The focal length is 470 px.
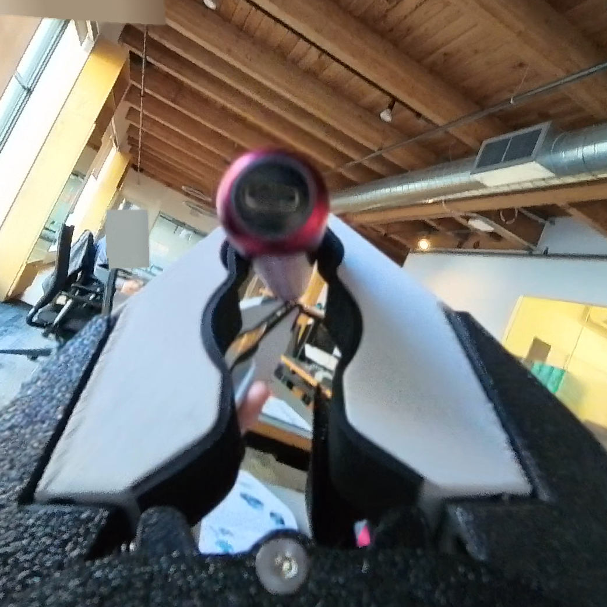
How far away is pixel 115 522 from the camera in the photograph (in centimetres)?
6.3

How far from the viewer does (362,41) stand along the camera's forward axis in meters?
3.70

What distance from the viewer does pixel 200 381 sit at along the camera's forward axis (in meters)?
0.08

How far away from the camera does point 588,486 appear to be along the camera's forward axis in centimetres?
6.7

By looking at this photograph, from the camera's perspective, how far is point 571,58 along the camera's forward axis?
290.6cm

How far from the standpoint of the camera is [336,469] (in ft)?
0.26

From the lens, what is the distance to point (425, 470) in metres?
0.07

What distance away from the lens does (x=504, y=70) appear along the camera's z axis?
358.2 centimetres
